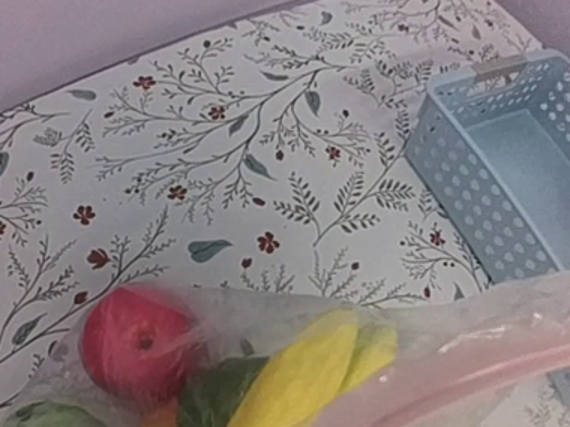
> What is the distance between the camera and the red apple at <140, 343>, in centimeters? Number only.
28
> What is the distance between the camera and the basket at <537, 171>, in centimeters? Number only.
45
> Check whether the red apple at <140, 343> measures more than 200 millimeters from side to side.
nope
